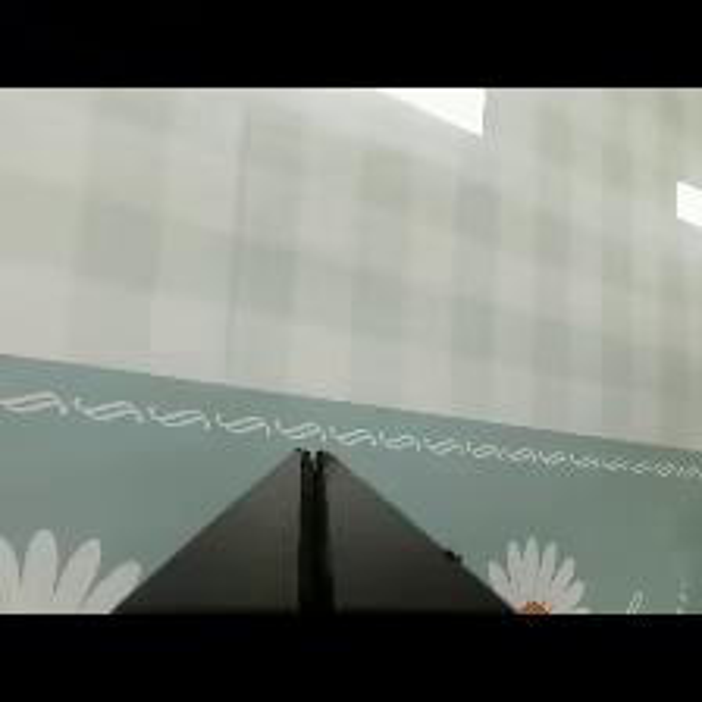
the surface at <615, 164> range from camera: 22.6 in.
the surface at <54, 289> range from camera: 12.8 in.
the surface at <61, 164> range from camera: 13.0 in.
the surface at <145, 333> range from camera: 13.7 in.
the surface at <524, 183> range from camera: 20.1 in.
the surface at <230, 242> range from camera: 14.8 in.
